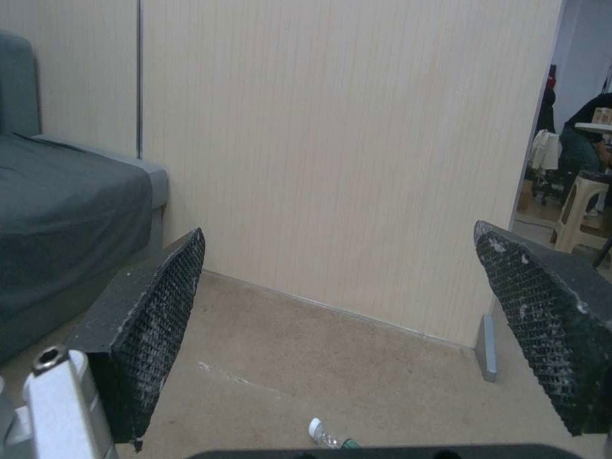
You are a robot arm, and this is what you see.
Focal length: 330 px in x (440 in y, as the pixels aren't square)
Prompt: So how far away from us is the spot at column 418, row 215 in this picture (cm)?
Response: ~102.0 cm.

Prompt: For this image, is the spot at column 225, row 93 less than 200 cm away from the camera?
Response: Yep.

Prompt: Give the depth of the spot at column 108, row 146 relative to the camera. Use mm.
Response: ~1202 mm.

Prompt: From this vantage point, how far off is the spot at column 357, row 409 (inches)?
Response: ~30.8 in.

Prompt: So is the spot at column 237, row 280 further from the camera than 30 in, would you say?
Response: Yep.

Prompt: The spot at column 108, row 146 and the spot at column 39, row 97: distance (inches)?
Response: ~11.5 in.

